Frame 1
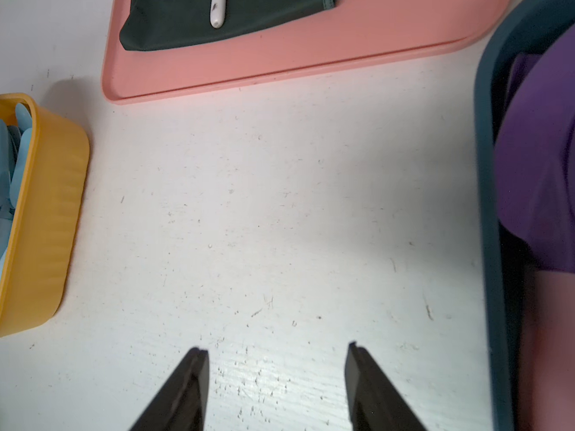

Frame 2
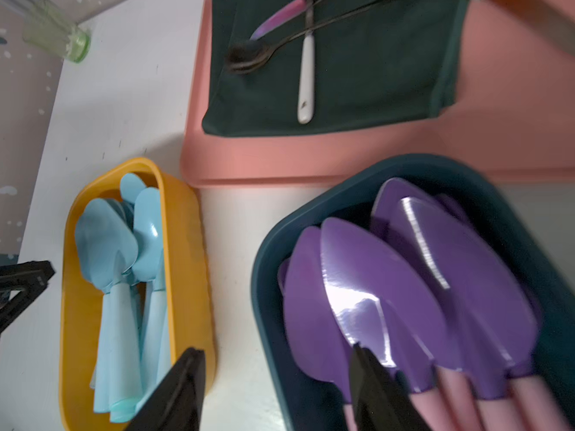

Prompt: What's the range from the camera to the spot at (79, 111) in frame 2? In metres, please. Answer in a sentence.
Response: The distance between the lens and the spot at (79, 111) in frame 2 is 0.486 m.

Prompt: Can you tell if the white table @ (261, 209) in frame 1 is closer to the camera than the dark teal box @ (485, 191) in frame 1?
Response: no

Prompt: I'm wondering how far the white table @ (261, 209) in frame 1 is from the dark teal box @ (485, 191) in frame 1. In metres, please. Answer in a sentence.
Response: A straight line from the dark teal box @ (485, 191) in frame 1 to the white table @ (261, 209) in frame 1 would be 0.153 m long.

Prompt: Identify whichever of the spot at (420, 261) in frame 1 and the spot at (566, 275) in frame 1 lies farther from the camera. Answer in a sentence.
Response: When the spot at (420, 261) in frame 1 and the spot at (566, 275) in frame 1 are compared by camera distance, the farther is the spot at (420, 261) in frame 1.

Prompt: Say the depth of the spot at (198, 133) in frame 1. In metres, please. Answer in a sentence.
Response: In camera coordinates, the spot at (198, 133) in frame 1 has a depth of 0.271 m.

